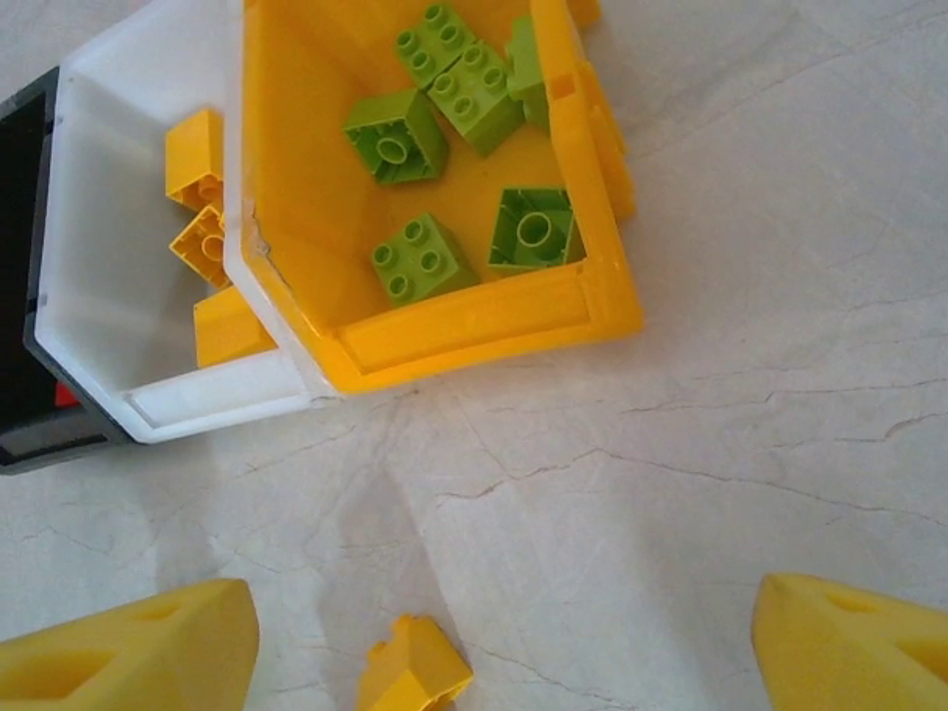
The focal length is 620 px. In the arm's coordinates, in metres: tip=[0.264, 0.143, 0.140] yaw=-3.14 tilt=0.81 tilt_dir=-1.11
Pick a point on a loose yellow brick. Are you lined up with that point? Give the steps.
Loose yellow brick: at (409, 680)
Spot straight below the gripper: (663, 564)
Offset right in the image ≈ -0.082 m
Offset up in the image ≈ -0.038 m
Image right, in the arm's axes = (cos(yaw), sin(yaw)) = (cos(-3.14), sin(-3.14)) = (-1.000, -0.002)
Image up, in the arm's axes = (-sin(yaw), cos(yaw)) = (0.002, -1.000)
Move = offset right · image right + offset up · image up = -0.082 · (-1.000, -0.002) + (-0.038) · (0.002, -1.000) = (0.082, 0.038) m
New position = tip + move = (0.264, 0.143) + (0.082, 0.038) = (0.346, 0.181) m
Length of the move = √(0.082² + 0.038²) = 0.090 m
Lined up (within 0.02 m)? 0.090 ≥ 0.02, so no
